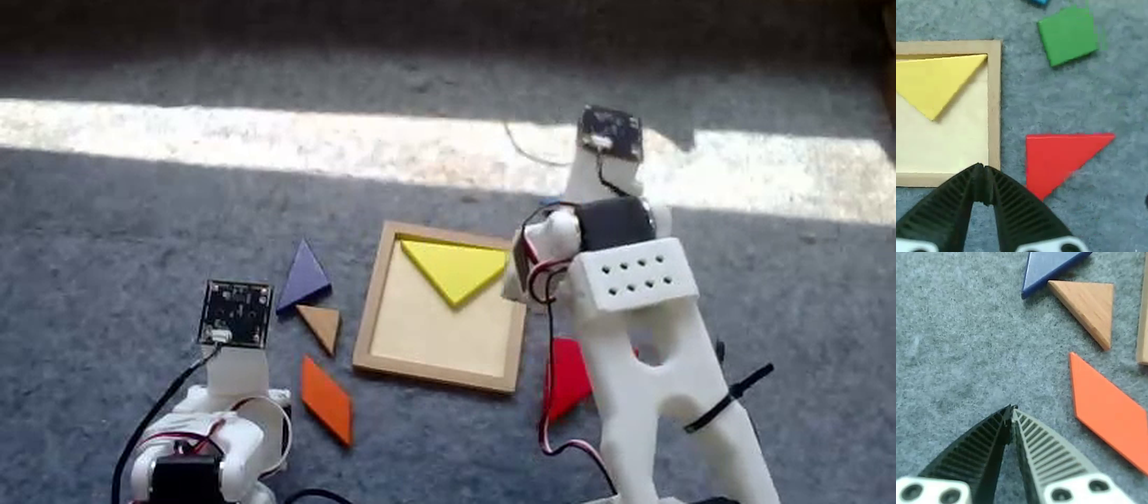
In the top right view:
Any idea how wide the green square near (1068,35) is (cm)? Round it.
4
